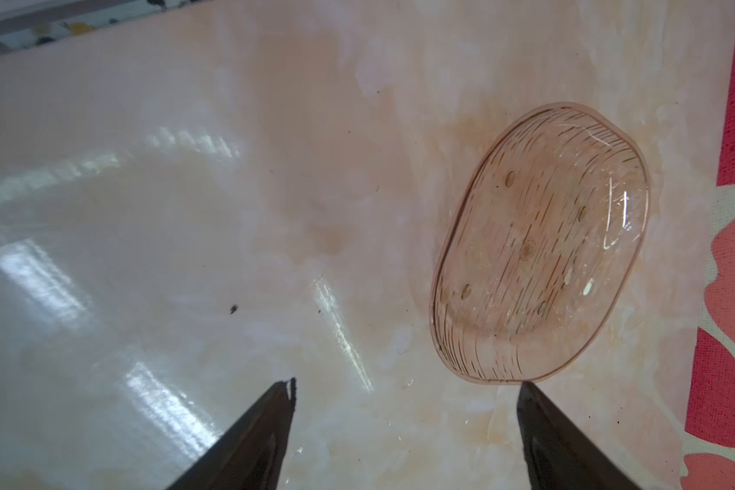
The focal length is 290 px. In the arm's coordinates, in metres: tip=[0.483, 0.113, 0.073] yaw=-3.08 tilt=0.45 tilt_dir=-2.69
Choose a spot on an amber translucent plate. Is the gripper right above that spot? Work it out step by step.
Amber translucent plate: at (547, 229)
Where the gripper would land: (359, 307)
Gap right in the image ~ 0.119 m
Gap up in the image ~ 0.023 m
Image right, in the arm's axes = (cos(yaw), sin(yaw)) = (cos(-3.08), sin(-3.08)) = (-0.998, -0.062)
Image up, in the arm's axes = (-sin(yaw), cos(yaw)) = (0.062, -0.998)
Move = gap right * image right + gap up * image up = 0.119 * (-0.998, -0.062) + 0.023 * (0.062, -0.998) = (-0.117, -0.030) m
Goal = tip + move = (0.483, 0.113) + (-0.117, -0.030) = (0.366, 0.083) m
Distance to move = sqrt((-0.117)**2 + (-0.030)**2) = 0.121 m
Lined up (within 0.02 m)? 0.121 >= 0.02, so no
